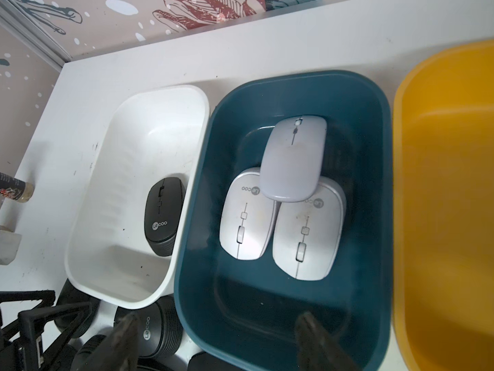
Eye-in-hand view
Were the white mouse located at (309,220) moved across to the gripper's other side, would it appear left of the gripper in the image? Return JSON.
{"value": "yes"}

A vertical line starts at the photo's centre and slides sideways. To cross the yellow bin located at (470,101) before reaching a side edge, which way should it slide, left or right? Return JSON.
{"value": "right"}

